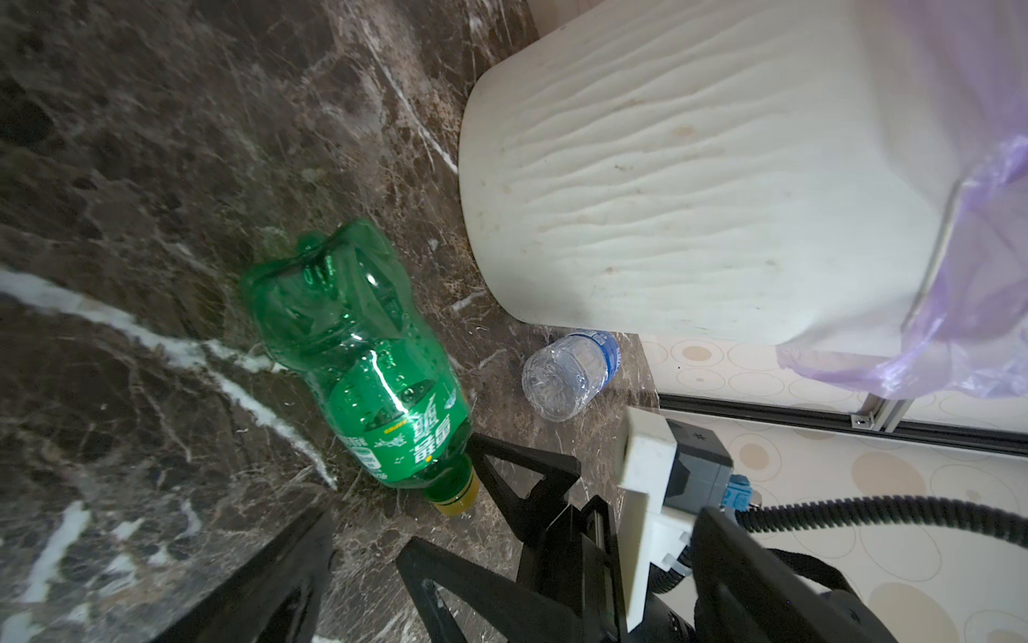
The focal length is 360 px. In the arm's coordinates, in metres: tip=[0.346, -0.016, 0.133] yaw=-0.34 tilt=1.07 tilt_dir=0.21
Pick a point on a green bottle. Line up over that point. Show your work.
Green bottle: pixel (340, 324)
Spot straight below the gripper: (270, 445)
Offset right in the picture ≈ -0.001 m
Offset up in the picture ≈ 0.051 m
Picture right, in the arm's axes = (cos(yaw), sin(yaw)) = (cos(-0.34), sin(-0.34)) = (0.943, -0.333)
Picture up, in the arm's axes = (-sin(yaw), cos(yaw)) = (0.333, 0.943)
Move = offset right · picture right + offset up · picture up = -0.001 · (0.943, -0.333) + 0.051 · (0.333, 0.943) = (0.016, 0.048) m
Target = tip + move = (0.346, -0.016) + (0.016, 0.048) = (0.362, 0.032) m
Length of the move = √(0.016² + 0.048²) = 0.051 m
Already lined up (within 0.02 m)? 0.051 ≥ 0.02, so no
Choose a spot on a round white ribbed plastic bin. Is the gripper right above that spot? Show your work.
Round white ribbed plastic bin: pixel (708, 166)
Spot straight below the gripper: (270, 445)
Offset right in the picture ≈ 0.115 m
Offset up in the picture ≈ 0.121 m
Picture right, in the arm's axes = (cos(yaw), sin(yaw)) = (cos(-0.34), sin(-0.34)) = (0.943, -0.333)
Picture up, in the arm's axes = (-sin(yaw), cos(yaw)) = (0.333, 0.943)
Move = offset right · picture right + offset up · picture up = 0.115 · (0.943, -0.333) + 0.121 · (0.333, 0.943) = (0.149, 0.076) m
Target = tip + move = (0.346, -0.016) + (0.149, 0.076) = (0.495, 0.060) m
Length of the move = √(0.149² + 0.076²) = 0.167 m
Lined up (within 0.02 m)? 0.167 ≥ 0.02, so no
